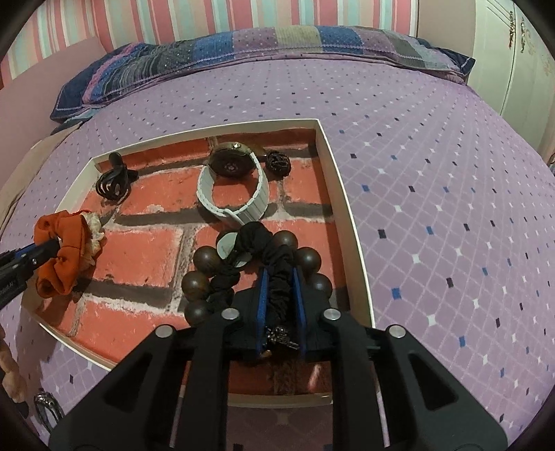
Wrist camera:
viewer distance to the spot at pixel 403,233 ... 15.6 centimetres.
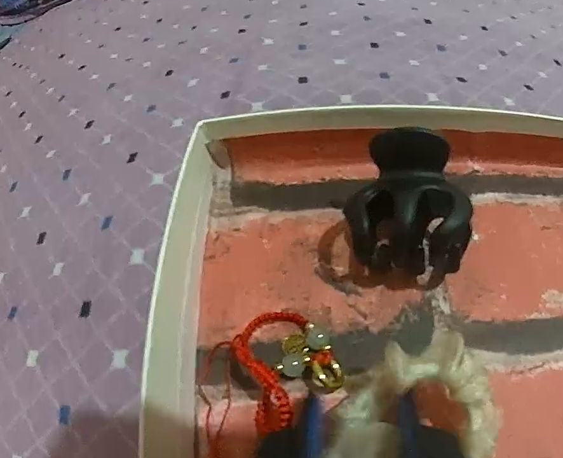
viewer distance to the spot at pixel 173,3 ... 42.0 centimetres.
